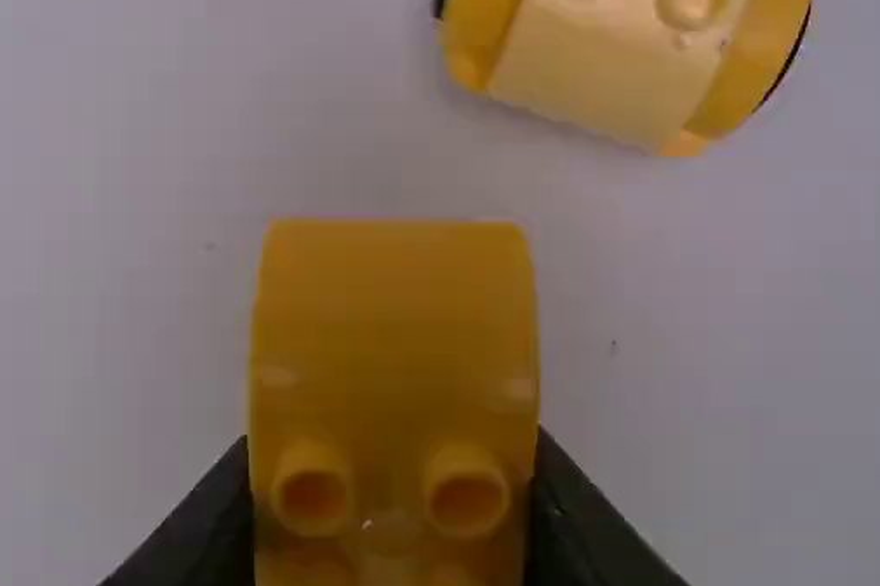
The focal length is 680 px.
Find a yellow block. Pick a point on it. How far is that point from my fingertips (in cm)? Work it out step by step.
Where the fingertips would meet: at (392, 465), depth ≈ 9.5 cm
Yellow block: at (395, 378), depth ≈ 7.5 cm
Forward = object depth - fingertip depth = 7.5 - 9.5 = -2.0 cm
Right of the fingertips ≈ 0.0 cm
Down from the fingertips ≈ -1.7 cm
Distance = sqrt(forward^2 + right^2 + down^2) = sqrt((-2.0)^2 + 0.0^2 + (-1.7)^2) = 2.6 cm
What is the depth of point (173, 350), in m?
0.169
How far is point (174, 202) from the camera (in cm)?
16.2
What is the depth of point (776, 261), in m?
0.148
